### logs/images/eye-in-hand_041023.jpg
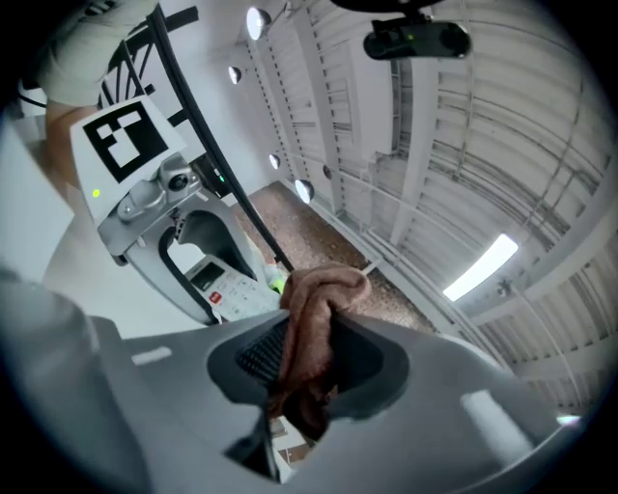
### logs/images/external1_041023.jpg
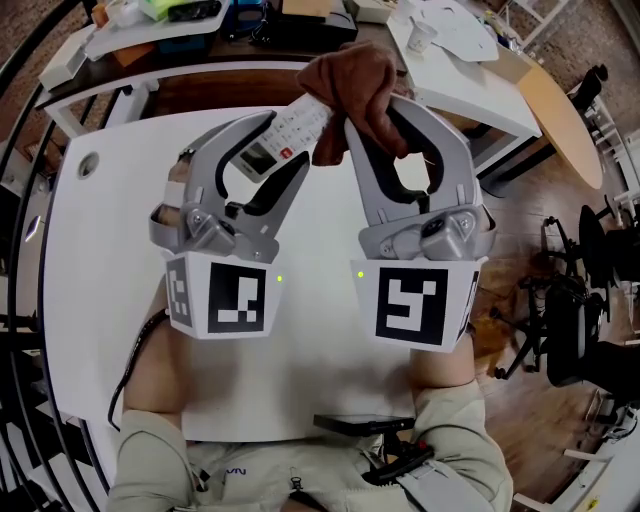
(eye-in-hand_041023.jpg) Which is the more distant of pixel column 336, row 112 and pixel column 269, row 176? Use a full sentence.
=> Looking at pixel column 336, row 112 and pixel column 269, row 176, the one further back is pixel column 269, row 176.
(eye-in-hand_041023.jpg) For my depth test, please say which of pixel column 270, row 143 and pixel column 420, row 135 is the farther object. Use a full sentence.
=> Of the two, pixel column 270, row 143 and pixel column 420, row 135, the farther is pixel column 270, row 143.
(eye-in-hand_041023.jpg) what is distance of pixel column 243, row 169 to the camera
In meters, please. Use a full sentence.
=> Along the camera's viewing axis, pixel column 243, row 169 is 5.11 metres out.
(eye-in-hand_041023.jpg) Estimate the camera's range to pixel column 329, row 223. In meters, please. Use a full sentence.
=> In camera coordinates, pixel column 329, row 223 has a depth of 3.90 metres.
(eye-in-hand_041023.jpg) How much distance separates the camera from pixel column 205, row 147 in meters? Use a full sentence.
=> The range from the camera to pixel column 205, row 147 is 0.66 metres.
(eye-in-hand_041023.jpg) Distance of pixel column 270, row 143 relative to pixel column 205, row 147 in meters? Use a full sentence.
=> The distance separating pixel column 205, row 147 and pixel column 270, row 143 is roughly 5.52 metres.
